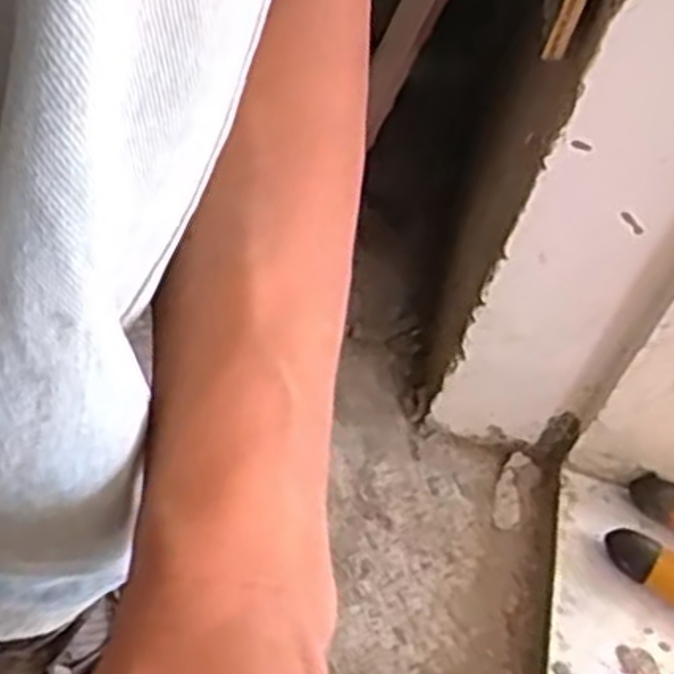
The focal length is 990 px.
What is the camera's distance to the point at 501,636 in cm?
49.1

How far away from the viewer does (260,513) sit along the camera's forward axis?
0.24m

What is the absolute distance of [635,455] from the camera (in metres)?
0.51

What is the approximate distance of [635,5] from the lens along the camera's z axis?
33.8 centimetres

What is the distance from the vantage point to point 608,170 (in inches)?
15.69

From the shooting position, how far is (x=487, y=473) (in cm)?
54.3

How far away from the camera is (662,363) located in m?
0.46

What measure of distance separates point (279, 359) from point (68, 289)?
9.7 cm

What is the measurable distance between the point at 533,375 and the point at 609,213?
0.352 ft

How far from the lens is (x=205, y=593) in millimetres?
228

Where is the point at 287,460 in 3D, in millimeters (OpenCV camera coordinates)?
(-13, 30, 256)

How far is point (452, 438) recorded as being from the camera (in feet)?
1.80

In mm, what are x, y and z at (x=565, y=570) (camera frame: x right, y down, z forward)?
(103, 105, 493)

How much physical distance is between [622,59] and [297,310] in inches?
6.54

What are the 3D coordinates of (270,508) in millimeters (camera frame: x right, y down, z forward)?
(-17, 40, 245)
